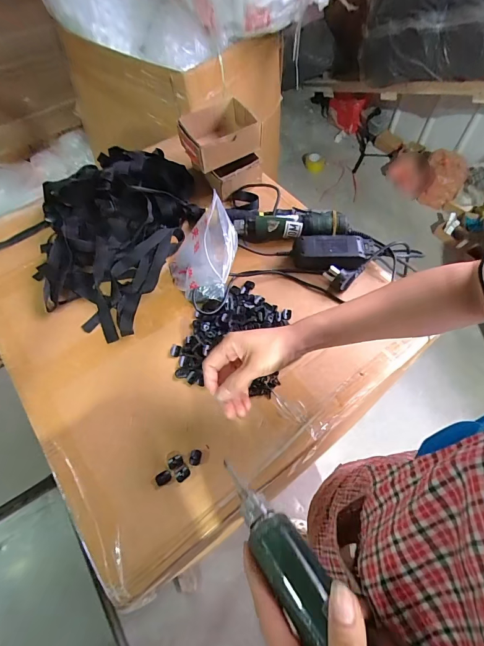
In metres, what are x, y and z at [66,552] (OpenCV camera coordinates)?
(-0.269, 0.351, 0.534)

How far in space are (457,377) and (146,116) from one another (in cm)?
154.8

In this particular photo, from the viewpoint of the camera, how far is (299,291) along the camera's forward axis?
0.603 m

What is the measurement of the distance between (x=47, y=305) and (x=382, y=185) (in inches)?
74.61

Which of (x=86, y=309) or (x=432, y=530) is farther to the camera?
(x=86, y=309)

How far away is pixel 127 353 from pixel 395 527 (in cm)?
42.6

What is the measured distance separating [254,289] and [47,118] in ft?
5.844

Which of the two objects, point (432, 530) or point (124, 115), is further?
point (124, 115)

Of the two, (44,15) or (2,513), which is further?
(44,15)

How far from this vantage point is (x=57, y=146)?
182.8 centimetres

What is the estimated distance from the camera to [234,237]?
47.7 cm

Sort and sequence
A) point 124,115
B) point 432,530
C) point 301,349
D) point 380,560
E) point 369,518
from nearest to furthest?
point 432,530, point 380,560, point 369,518, point 301,349, point 124,115

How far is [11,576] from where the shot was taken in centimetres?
50.8

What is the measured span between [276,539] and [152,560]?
0.214 metres

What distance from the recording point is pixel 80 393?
1.650 feet

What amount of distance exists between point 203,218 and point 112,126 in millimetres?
987

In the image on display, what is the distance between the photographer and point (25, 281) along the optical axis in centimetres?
61.2

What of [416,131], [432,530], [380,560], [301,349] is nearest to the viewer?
[432,530]

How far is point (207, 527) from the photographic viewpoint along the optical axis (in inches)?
16.64

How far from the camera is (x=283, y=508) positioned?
115.9 centimetres

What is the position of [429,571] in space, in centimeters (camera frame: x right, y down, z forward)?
(12.2, 16.2, 22.7)

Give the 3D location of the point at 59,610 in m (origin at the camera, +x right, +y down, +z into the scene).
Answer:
(-0.260, 0.409, 0.494)

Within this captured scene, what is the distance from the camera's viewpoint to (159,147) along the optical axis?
0.759 metres
